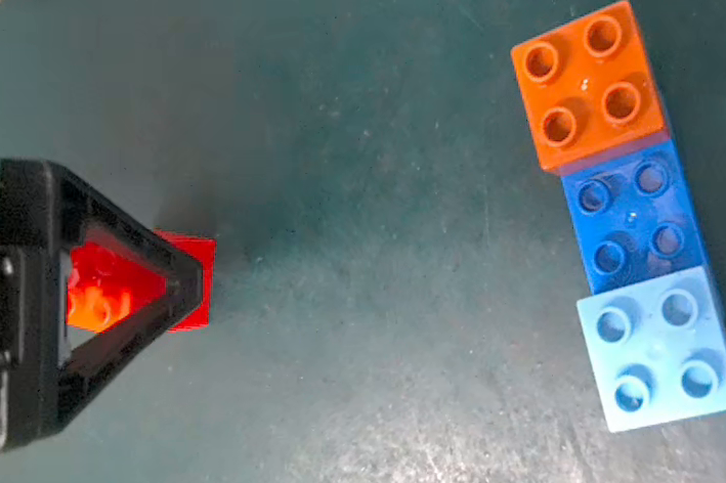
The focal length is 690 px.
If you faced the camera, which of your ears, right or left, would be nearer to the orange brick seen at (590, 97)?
Left.
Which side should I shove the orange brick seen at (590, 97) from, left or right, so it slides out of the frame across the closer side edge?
Left.
